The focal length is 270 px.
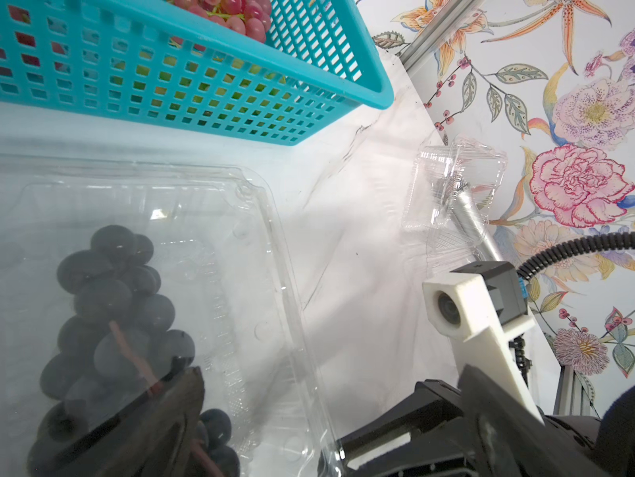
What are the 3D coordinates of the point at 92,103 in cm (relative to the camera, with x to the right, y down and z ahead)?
(-13.6, -7.7, 16.9)

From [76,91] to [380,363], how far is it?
281mm

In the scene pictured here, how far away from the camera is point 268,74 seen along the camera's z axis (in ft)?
0.556

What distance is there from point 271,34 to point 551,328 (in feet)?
2.358

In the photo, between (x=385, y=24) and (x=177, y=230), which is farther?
(x=385, y=24)

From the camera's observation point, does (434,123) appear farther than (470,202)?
Yes

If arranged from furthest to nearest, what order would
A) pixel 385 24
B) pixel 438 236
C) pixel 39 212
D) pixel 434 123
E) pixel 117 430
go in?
pixel 434 123
pixel 385 24
pixel 438 236
pixel 39 212
pixel 117 430

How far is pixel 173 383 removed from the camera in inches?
3.40

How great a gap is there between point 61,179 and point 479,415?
229mm

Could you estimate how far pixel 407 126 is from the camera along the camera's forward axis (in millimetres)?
486

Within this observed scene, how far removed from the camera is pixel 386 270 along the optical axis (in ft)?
0.978

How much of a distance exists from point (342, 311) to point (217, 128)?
0.587 ft

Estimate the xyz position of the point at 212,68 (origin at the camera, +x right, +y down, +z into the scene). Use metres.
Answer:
(-0.059, -0.091, 0.153)

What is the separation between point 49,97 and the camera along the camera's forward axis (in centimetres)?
15.7

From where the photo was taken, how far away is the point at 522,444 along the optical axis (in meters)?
0.064

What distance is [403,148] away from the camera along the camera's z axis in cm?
44.3

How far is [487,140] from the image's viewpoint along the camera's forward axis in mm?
561
